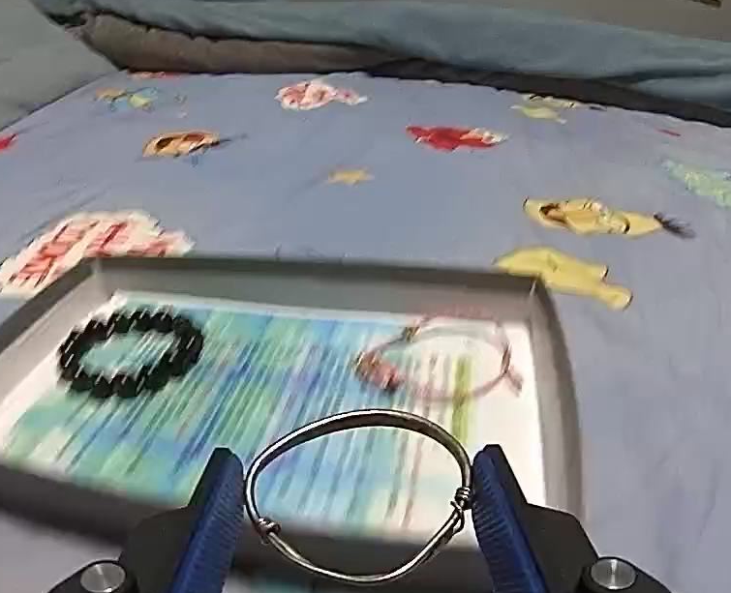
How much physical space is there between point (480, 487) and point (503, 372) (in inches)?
7.92

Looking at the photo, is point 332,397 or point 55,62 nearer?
point 332,397

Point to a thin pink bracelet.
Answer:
[442,353]

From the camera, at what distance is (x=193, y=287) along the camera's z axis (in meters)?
0.37

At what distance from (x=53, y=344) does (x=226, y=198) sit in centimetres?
25.2

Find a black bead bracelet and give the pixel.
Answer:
(130, 353)

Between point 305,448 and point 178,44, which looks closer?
point 305,448

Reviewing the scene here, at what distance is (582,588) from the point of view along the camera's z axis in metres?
0.07

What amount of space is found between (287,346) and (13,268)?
0.26 meters

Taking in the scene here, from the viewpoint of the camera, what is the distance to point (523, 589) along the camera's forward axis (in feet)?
0.26

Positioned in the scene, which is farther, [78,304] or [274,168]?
[274,168]

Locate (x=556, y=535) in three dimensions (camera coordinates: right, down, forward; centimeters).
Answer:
(3.1, 3.8, 8.7)

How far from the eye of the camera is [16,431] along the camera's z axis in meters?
0.26

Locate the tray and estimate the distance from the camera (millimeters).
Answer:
(559,363), 266 millimeters

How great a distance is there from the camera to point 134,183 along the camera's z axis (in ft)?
1.91

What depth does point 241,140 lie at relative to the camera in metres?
0.72

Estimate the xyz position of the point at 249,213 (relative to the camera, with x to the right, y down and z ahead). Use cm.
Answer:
(-10.1, -7.3, 51.2)

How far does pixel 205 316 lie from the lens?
0.36m

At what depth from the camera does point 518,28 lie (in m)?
1.05

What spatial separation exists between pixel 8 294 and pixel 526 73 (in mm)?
963

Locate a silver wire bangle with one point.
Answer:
(360, 508)
